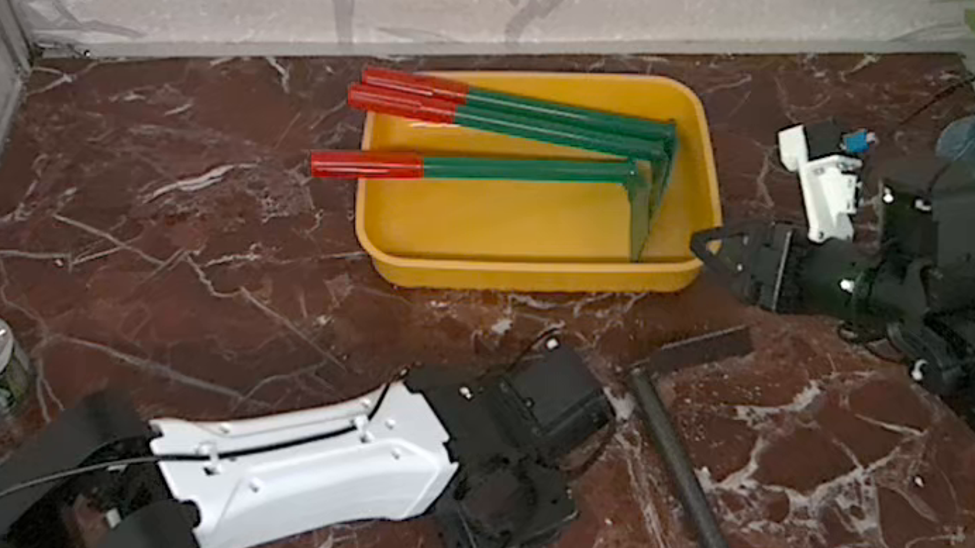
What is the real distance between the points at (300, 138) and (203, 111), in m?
0.12
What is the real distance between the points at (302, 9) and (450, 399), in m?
0.72
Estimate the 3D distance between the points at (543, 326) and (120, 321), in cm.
41.1
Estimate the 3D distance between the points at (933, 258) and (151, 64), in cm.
90.9
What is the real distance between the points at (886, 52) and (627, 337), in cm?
53.6
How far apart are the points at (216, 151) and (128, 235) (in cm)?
13.4
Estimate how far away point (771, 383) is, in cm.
96.3
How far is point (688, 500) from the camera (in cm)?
87.3
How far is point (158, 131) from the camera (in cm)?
116.7
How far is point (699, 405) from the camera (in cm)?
94.6
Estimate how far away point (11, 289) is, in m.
1.03
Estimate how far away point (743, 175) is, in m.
1.13
